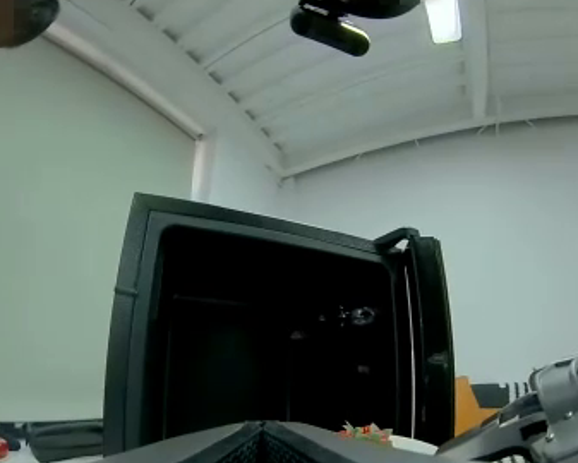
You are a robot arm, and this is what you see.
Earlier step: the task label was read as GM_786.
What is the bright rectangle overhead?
A ceiling light

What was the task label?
The task label was GM_786.

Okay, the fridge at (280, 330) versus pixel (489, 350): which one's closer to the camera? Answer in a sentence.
The fridge at (280, 330) is in front.

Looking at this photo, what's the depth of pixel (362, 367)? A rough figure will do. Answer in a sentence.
Pixel (362, 367) sits about 35 cm away.

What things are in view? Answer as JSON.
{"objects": ["open black box-shaped appliance", "ceiling light", "ceiling", "walls", "silver mechanical part", "red and green items", "gripper"]}

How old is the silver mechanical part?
I can't tell its age from the photo.

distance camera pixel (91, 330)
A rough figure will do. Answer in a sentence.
The camera is 98 cm from pixel (91, 330).

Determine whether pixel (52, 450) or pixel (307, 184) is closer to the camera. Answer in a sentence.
The closer one is pixel (52, 450).

